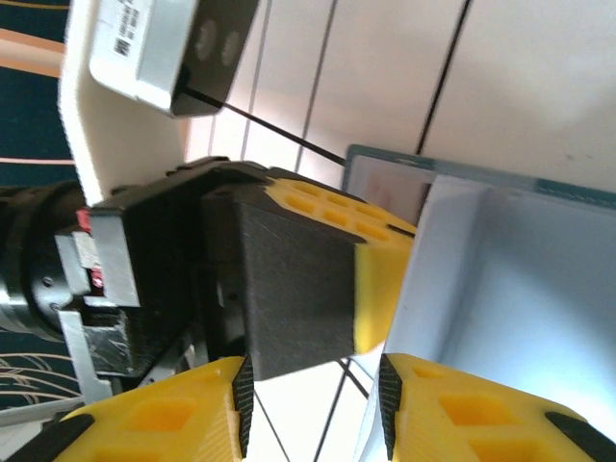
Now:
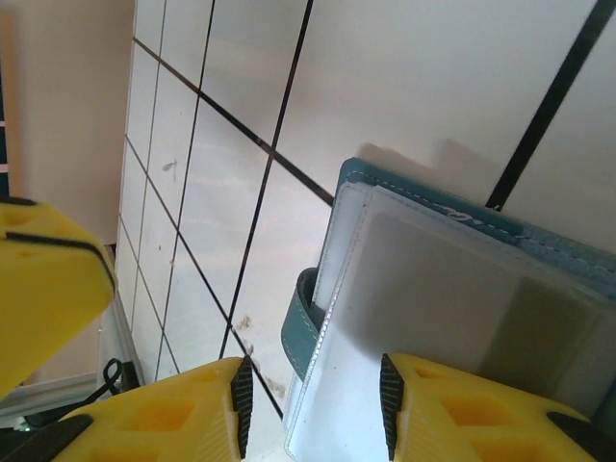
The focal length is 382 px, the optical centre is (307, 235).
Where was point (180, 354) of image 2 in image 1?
hidden
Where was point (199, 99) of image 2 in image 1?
[250, 121]
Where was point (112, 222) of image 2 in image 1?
hidden
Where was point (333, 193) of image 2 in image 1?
[342, 155]
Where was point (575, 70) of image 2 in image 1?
[452, 56]
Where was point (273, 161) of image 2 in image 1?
[303, 147]
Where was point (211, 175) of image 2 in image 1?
hidden
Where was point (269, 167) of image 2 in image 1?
[300, 153]
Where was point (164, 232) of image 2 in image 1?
hidden
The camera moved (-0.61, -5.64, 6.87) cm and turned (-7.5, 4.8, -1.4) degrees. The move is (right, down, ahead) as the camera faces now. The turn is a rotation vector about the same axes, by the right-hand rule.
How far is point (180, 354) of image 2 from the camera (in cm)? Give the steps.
Same point in image 1: hidden, so can't triangulate
Depth ≈ 28.8 cm
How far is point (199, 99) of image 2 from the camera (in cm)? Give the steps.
Same point in image 1: (250, 121)
Lens distortion: small
With the camera's turn undone = (250, 121) rotated by (7.5, -4.8, 1.4) degrees = (217, 60)
Shift in y = 60 − 99 = -39 px
Pixels from centre = 60 − 235 = -175 px
Depth = (focal length × move down − pixels from centre × move ahead) ÷ shift = (382 × (-5.64) − (-175) × 6.87) ÷ (-39) = (-2154.48 − (-1202.25)) ÷ (-39) = -952.23 ÷ (-39) = 24.4 cm
